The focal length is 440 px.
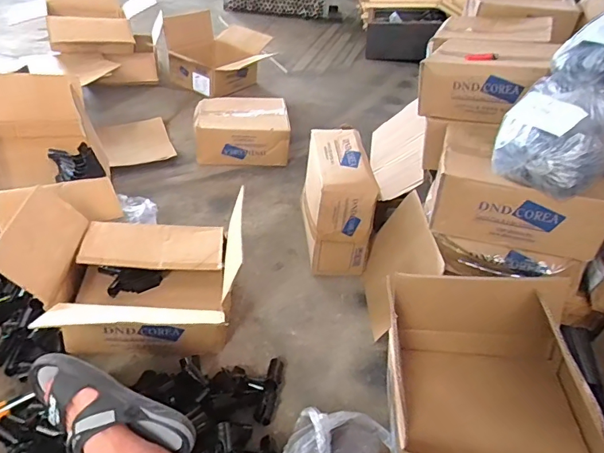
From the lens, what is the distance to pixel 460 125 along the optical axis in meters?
1.086

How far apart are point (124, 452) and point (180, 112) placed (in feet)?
5.176

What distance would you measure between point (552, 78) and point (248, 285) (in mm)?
835

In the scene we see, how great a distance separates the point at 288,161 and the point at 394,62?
138.3cm

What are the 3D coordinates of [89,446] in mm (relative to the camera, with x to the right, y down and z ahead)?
(-283, 293, 591)

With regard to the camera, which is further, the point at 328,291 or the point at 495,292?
the point at 328,291

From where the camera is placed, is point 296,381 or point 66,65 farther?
point 66,65

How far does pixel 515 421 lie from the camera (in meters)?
0.775

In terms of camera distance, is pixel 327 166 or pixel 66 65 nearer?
pixel 327 166

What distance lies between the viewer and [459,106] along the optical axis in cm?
112.4

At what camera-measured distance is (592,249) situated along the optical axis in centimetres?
88.8

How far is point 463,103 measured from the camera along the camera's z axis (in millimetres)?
1118

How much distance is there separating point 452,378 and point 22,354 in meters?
0.859

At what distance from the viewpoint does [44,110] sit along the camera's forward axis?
131.4cm

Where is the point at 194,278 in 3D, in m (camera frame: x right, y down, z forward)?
(-0.245, 0.120, 1.010)

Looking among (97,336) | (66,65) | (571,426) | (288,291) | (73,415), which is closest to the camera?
(73,415)

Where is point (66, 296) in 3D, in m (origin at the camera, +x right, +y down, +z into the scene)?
(-0.479, 0.143, 0.906)

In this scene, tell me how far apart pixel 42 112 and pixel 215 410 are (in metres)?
1.052

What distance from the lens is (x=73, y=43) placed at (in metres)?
1.918

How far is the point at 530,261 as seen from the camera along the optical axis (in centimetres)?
90.4

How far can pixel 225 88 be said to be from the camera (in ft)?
7.202

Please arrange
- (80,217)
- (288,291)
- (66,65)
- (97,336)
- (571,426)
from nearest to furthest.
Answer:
(571,426)
(97,336)
(80,217)
(288,291)
(66,65)

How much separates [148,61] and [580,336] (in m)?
1.954
